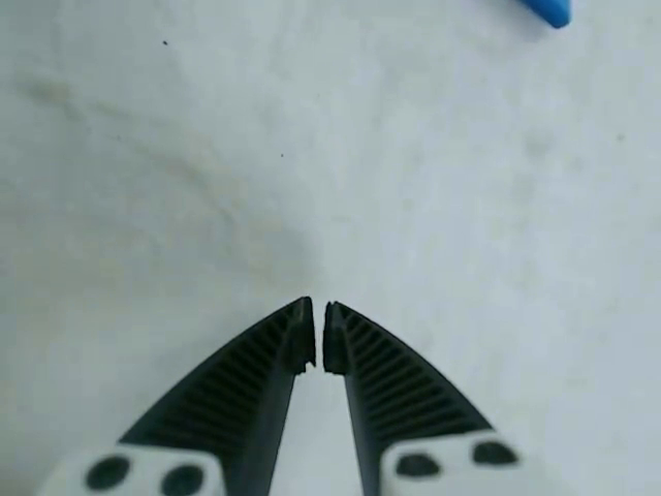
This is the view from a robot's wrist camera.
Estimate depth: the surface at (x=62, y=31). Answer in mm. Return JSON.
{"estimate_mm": 114}
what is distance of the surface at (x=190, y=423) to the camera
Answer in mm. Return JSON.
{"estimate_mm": 86}
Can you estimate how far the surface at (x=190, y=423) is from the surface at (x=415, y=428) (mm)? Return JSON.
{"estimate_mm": 42}
